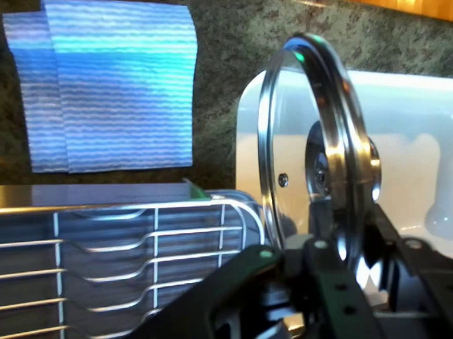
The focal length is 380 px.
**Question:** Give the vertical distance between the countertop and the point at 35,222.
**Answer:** 41 millimetres

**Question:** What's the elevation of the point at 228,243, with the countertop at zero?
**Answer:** 48 millimetres

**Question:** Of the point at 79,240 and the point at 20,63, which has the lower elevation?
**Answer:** the point at 20,63

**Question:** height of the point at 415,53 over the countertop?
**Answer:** 0 millimetres

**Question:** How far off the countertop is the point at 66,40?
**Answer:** 47 millimetres

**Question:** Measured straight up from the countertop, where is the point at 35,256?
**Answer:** 43 millimetres

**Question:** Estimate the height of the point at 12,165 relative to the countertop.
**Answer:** 0 millimetres

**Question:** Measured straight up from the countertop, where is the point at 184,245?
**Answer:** 42 millimetres

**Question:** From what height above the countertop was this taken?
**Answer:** 440 millimetres

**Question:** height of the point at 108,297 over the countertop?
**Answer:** 38 millimetres

